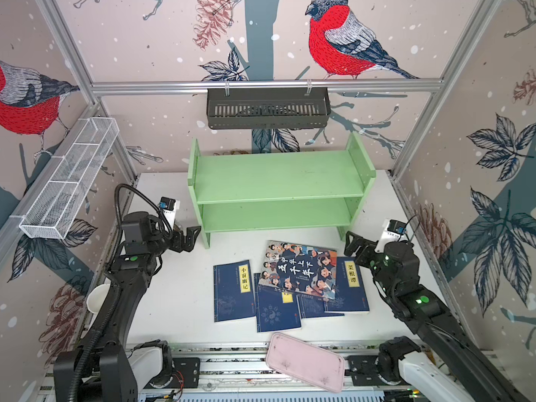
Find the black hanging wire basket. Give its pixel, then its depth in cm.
(273, 108), 107.4 cm
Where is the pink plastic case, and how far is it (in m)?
(302, 360), 0.737 m
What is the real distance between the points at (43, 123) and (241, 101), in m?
0.589
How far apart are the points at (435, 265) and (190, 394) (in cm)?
91.4
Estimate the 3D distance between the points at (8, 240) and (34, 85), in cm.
41.7
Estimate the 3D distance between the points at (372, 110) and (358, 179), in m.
0.365
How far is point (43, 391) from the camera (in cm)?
72.5
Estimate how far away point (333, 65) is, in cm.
92.2
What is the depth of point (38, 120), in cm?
74.8
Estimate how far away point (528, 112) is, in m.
0.649
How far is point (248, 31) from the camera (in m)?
0.849
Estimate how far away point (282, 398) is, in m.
0.712
